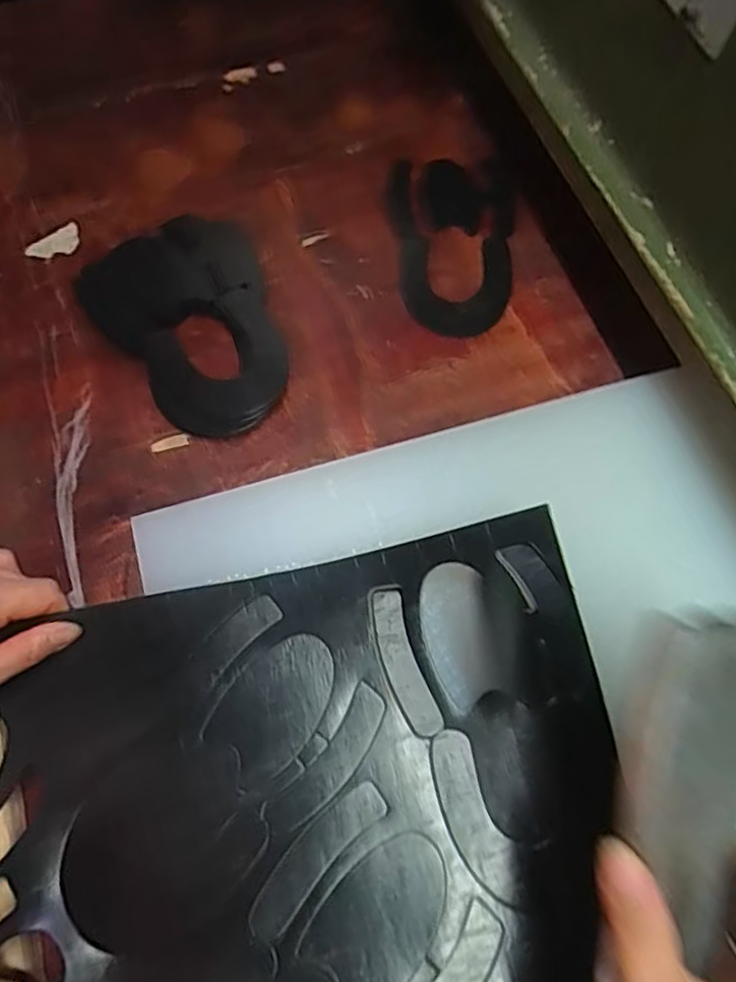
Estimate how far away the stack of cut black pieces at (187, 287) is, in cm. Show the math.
Edge pixels: (137, 236), (260, 424)
Real span ≈ 17.1 cm
Apparent span = √((260 - 137)² + (424 - 236)²) = 225 px
Focal length ≈ 650 px
Distance = focal length · real span / apparent span = 650 · 17.1 / 225 = 49.4 cm
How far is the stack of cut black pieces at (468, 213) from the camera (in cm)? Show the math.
Edge pixels: (447, 159), (447, 338)
Real span ≈ 14.7 cm
Apparent span = 338 - 159 = 179 px
Distance = focal length · real span / apparent span = 650 · 14.7 / 179 = 53.4 cm
